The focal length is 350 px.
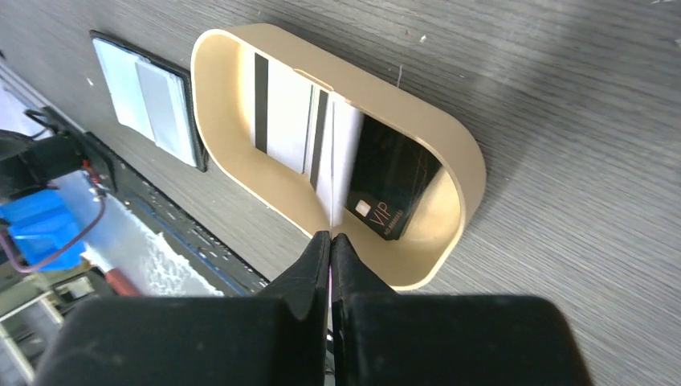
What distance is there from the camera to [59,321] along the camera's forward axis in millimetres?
3714

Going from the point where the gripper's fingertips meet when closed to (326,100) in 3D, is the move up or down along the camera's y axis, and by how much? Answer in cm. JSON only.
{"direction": "up", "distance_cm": 7.4}

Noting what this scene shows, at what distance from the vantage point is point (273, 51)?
177 millimetres

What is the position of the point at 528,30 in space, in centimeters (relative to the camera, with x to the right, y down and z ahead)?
(7.8, -6.8, 14.0)

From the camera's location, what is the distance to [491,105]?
16.2 centimetres

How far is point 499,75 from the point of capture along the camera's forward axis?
155 mm

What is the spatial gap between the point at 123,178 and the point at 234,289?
9.78 inches

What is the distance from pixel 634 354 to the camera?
0.176m

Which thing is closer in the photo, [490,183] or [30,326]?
[490,183]

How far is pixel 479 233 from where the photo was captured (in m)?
0.198

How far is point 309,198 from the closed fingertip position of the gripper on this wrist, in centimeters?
9.5

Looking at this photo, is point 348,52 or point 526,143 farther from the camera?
point 348,52

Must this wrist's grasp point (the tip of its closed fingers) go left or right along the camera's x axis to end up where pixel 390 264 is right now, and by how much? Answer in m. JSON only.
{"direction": "right", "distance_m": 0.036}

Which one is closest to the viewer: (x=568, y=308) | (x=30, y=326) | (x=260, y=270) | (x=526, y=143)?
(x=526, y=143)

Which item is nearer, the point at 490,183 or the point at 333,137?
the point at 490,183

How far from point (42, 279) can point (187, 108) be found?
17.039 feet

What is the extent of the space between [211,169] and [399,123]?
0.252m

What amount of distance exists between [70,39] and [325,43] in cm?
38.6

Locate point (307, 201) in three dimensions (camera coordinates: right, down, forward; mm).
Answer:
(-20, 3, 240)

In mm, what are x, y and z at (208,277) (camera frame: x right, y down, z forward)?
(-179, 112, 485)

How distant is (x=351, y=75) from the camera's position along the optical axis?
17.5 centimetres

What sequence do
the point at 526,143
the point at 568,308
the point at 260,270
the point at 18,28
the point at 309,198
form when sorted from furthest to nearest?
the point at 18,28, the point at 260,270, the point at 309,198, the point at 568,308, the point at 526,143

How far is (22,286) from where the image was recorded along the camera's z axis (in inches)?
156.65

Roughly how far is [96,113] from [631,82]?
558 mm

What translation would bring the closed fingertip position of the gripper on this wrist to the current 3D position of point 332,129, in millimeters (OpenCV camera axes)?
(1, -58, 54)

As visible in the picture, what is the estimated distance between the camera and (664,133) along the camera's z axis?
13.0 cm

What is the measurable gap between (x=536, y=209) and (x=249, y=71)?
0.194 m
